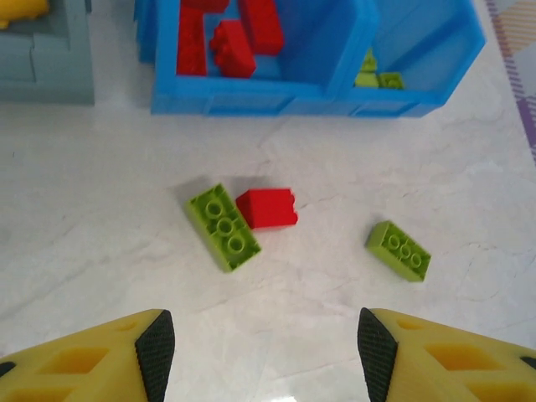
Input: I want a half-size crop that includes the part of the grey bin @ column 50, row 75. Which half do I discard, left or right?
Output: right
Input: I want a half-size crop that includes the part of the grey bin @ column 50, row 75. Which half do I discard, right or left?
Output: right
